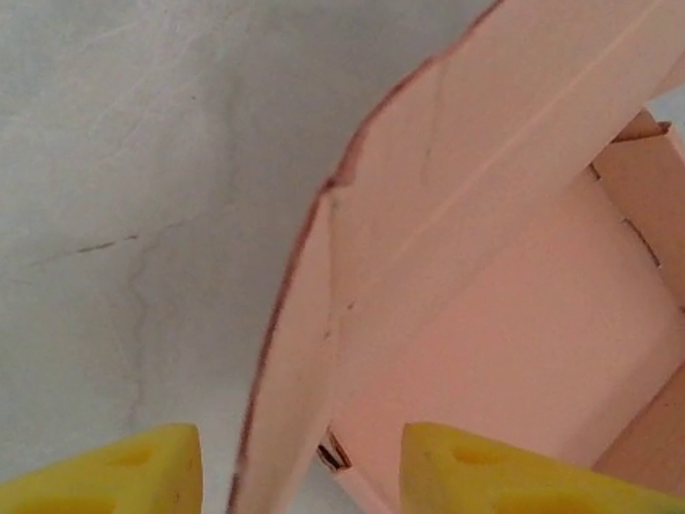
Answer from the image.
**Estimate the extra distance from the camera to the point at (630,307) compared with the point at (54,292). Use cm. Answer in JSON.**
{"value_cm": 7.8}

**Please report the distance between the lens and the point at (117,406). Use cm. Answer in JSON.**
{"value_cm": 18.5}

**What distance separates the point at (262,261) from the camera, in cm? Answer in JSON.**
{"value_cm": 20.5}

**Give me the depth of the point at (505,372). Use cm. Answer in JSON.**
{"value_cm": 23.6}

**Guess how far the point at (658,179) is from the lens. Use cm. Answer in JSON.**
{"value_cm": 22.5}

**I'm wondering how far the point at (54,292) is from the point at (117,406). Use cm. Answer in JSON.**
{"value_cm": 3.8}

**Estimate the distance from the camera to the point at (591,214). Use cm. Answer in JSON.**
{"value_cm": 24.7}

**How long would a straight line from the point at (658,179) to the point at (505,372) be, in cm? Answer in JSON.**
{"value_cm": 8.5}

